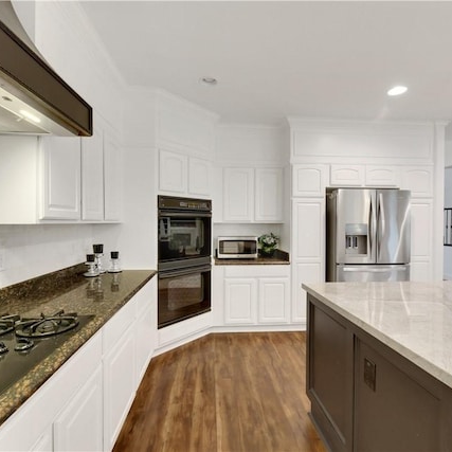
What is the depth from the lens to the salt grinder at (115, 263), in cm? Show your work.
Opposite edges: (114, 250), (114, 272)
Real size across the view ≈ 19.7 cm
Size in pixels = 272 − 250 = 22 px
Focal length ≈ 320 px
Depth = focal length × real size ÷ size in pixels = 320 × 19.7 ÷ 22 = 286.5 cm
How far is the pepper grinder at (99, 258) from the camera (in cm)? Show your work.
Opposite edges: (98, 243), (99, 273)
Real size across the view ≈ 25.3 cm
Size in pixels = √((99 − 98)² + (273 − 243)²) = 30 px
Depth = focal length × real size ÷ size in pixels = 320 × 25.3 ÷ 30 = 269.9 cm
